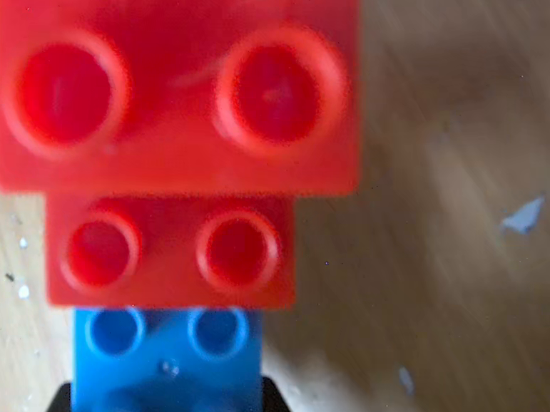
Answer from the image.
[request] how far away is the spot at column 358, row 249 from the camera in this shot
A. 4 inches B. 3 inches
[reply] A
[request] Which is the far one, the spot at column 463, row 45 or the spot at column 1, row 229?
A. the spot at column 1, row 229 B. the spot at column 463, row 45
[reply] A
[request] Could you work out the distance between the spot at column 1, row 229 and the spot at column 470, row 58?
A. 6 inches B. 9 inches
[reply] A
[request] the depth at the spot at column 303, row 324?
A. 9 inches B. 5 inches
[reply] B
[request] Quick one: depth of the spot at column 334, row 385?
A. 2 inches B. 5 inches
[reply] B
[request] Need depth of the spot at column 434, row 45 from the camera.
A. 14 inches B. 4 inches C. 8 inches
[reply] B
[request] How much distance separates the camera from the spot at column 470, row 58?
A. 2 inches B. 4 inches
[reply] B
